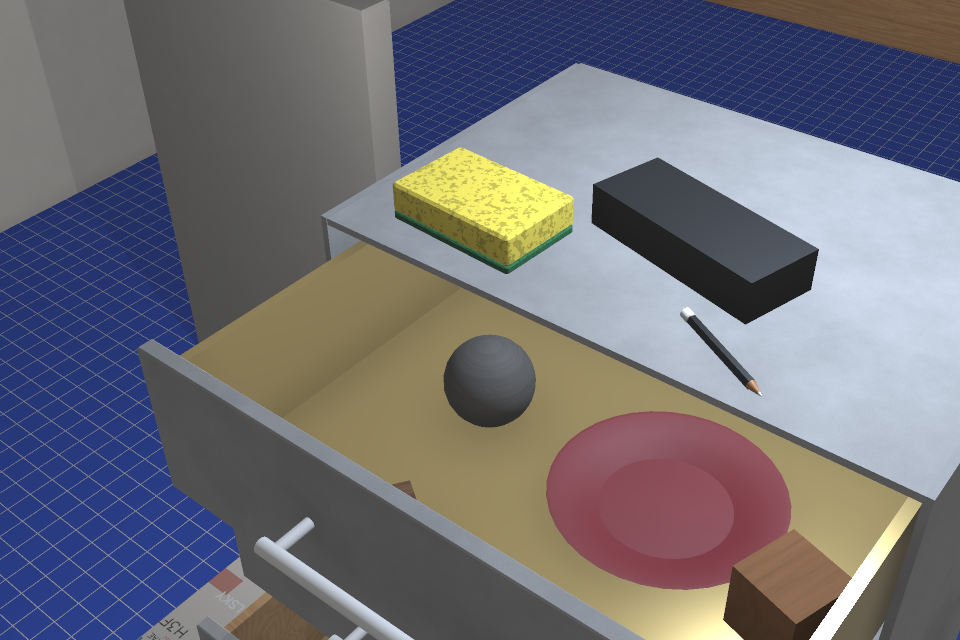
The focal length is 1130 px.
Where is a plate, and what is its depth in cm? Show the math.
Pixel: (666, 499)
Edge pixels: (547, 478), (789, 522)
Apparent size = √((789 − 547)² + (522 − 478)²) = 246 px
Real size ≈ 15.9 cm
Distance from the camera = focal length × real size / apparent size = 1130 × 15.9 / 246 = 73.0 cm
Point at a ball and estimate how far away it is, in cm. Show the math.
Pixel: (489, 381)
Edge pixels: (489, 335), (489, 427)
Apparent size = 427 − 335 = 92 px
Real size ≈ 6.5 cm
Distance from the camera = focal length × real size / apparent size = 1130 × 6.5 / 92 = 79.8 cm
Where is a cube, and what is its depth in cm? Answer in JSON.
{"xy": [783, 590], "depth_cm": 64.1}
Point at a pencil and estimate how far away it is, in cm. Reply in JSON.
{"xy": [720, 350], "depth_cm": 67.4}
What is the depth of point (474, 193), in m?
0.778
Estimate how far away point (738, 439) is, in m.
0.786
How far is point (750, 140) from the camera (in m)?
0.889
